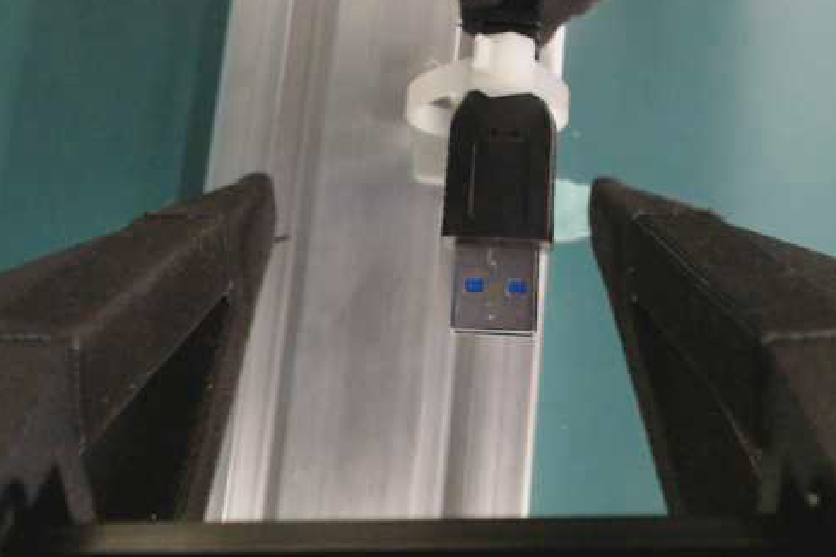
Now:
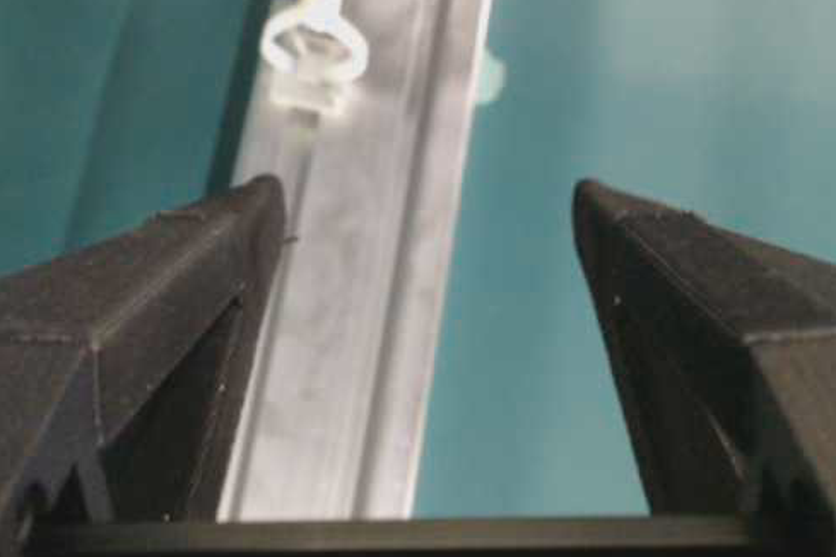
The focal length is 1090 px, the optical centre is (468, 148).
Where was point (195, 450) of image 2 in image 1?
on the gripper
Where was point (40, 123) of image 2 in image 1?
out of view
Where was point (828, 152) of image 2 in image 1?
out of view
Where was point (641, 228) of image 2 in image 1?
on the gripper
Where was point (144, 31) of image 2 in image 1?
out of view
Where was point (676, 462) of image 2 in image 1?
on the gripper
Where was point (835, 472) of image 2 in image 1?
on the gripper
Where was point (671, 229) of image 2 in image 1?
on the gripper
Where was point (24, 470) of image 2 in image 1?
on the gripper
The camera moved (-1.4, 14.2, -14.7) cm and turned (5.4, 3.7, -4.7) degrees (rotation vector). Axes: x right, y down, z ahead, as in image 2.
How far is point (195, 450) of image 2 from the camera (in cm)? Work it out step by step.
In image 1: it moves with the camera, so can't triangulate
Depth by eye: about 12.6 cm
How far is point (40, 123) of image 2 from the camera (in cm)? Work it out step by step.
In image 1: out of view, so can't triangulate
Depth by eye: about 30.6 cm
